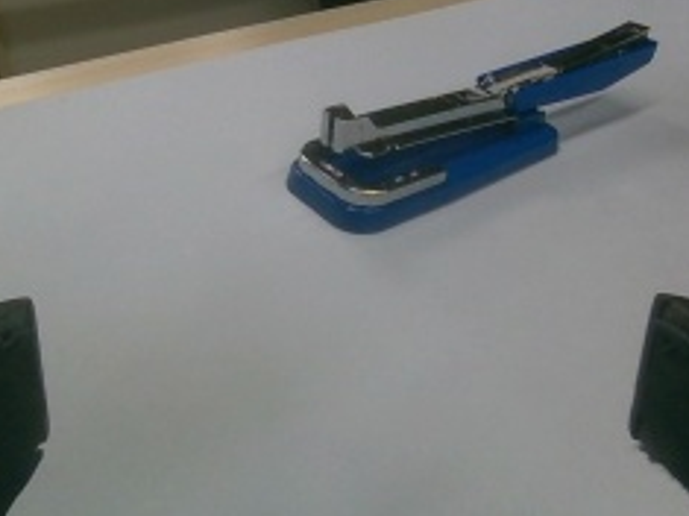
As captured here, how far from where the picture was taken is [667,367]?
0.09m

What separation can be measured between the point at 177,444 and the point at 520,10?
1.521 feet

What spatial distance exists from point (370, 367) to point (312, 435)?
3.2 cm

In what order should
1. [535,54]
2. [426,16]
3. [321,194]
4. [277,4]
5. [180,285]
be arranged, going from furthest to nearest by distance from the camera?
[277,4] → [426,16] → [535,54] → [321,194] → [180,285]

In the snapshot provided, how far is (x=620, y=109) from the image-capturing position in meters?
0.37

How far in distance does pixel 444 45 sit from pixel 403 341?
296 millimetres

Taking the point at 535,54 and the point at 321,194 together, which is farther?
the point at 535,54

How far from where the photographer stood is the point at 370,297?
0.23m

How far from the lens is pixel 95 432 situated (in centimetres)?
17.1

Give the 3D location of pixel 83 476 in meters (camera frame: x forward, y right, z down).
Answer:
(0.160, -0.069, 0.058)

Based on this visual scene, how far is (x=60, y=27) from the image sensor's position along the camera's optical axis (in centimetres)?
135.0

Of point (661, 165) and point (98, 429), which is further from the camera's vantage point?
point (661, 165)

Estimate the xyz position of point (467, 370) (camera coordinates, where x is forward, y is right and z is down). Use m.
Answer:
(0.202, 0.038, 0.035)

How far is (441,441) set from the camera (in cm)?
17.9

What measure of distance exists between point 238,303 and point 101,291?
0.05 m

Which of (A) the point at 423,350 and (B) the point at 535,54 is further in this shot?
(B) the point at 535,54

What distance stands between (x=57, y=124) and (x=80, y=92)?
0.142 ft

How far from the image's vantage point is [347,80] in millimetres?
388

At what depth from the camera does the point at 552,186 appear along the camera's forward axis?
0.985 ft

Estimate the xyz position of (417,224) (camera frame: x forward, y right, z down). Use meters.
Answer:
(0.267, 0.029, -0.014)

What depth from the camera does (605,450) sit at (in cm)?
18.2

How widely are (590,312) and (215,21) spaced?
1559 millimetres

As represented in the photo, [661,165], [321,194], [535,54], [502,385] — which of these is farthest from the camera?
[535,54]
